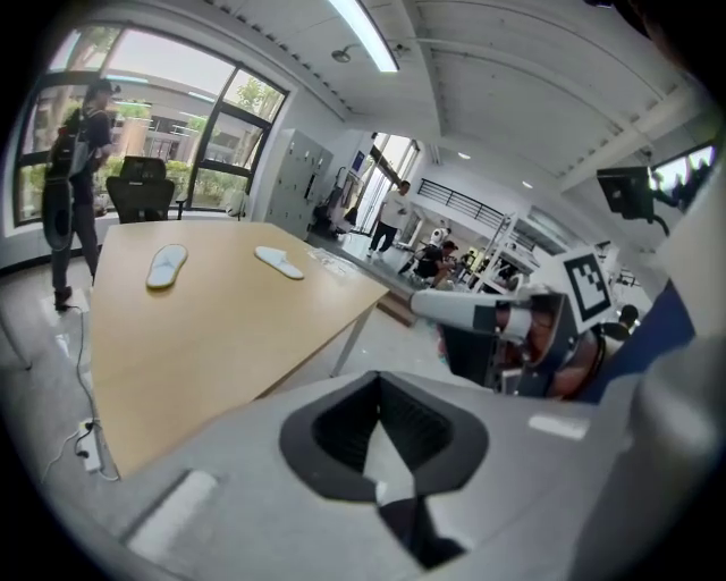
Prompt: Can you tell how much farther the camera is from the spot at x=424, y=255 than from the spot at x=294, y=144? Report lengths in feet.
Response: 3.7ft

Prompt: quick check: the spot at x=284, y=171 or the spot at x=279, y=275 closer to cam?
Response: The spot at x=279, y=275

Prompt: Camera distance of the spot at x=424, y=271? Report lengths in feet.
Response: 9.9ft

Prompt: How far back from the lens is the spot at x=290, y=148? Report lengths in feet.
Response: 5.9ft

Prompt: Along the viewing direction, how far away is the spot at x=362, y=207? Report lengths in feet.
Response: 17.3ft

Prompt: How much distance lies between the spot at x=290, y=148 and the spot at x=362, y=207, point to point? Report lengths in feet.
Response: 12.0ft

